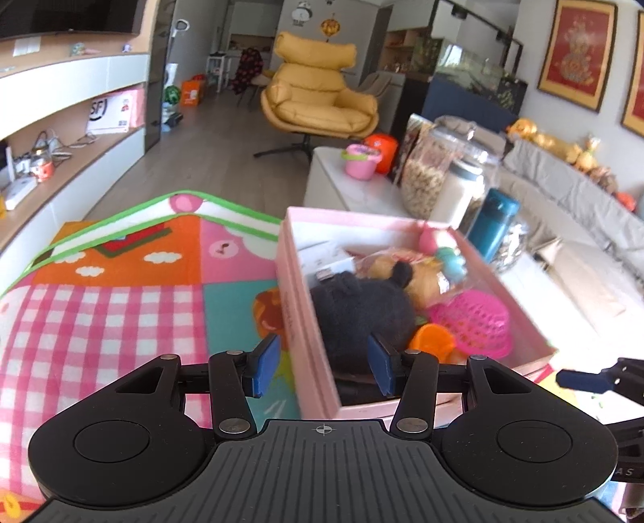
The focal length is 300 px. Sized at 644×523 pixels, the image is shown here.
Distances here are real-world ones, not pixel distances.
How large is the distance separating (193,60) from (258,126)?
1.980 meters

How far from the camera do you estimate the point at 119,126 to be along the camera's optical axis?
1.397 meters

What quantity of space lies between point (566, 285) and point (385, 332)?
128.0cm

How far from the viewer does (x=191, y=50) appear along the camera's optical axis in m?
3.031

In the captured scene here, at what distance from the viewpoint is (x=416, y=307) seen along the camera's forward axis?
0.243m

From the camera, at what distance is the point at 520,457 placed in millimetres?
43

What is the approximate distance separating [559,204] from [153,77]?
2.945 metres

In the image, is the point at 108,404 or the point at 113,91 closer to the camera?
the point at 108,404

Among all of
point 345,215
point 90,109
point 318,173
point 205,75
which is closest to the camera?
point 345,215

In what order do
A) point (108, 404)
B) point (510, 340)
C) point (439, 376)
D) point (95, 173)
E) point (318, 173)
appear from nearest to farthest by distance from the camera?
point (108, 404) → point (439, 376) → point (510, 340) → point (318, 173) → point (95, 173)

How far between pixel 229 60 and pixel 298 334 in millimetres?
5673

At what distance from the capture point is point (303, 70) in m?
1.931

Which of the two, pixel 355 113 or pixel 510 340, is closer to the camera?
pixel 510 340

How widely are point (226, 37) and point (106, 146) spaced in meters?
4.933

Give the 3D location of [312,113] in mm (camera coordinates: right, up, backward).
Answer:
(-59, 898, -1630)

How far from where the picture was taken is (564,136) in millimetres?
1582

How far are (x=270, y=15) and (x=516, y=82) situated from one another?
15.668ft

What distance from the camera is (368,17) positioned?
399.2cm

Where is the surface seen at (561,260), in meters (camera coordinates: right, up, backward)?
(1.052, 0.022, -1.023)

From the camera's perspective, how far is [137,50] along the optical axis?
1282 millimetres

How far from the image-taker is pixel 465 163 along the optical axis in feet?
1.660

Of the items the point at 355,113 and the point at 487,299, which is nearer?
the point at 487,299

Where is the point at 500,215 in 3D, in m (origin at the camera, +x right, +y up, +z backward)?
(0.294, 0.082, -0.433)
